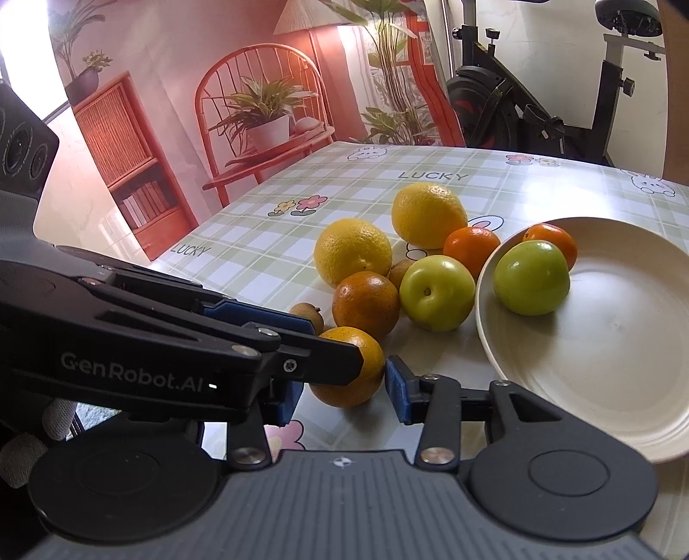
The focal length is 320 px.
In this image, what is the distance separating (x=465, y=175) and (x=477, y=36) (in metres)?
0.987

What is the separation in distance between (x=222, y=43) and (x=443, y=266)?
3.011ft

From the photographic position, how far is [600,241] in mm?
192

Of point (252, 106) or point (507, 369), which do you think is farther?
point (252, 106)

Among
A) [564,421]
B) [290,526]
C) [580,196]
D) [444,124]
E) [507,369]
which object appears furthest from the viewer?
[444,124]

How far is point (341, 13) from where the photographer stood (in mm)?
763

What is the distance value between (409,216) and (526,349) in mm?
134

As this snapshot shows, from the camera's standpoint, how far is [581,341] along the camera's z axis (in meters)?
0.153

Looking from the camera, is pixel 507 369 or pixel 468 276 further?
pixel 468 276

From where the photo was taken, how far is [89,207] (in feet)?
2.454

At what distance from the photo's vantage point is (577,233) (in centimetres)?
20.2

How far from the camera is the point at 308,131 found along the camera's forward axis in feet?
3.099

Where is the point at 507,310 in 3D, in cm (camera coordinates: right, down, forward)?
(10.6, 1.7, 18.6)

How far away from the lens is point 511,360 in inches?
6.31

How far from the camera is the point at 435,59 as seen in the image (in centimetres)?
99.1

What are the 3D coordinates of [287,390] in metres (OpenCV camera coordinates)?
(-0.020, 0.038, 0.111)

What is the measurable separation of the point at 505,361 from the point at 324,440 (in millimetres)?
109

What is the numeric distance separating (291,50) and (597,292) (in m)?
0.984

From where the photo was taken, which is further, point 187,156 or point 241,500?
point 187,156

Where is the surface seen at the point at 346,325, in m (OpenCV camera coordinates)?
(0.003, 0.024, 0.192)

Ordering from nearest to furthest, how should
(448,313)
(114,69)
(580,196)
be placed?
(448,313)
(580,196)
(114,69)

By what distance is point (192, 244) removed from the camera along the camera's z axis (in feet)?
1.396

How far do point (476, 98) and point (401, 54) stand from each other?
0.331 m
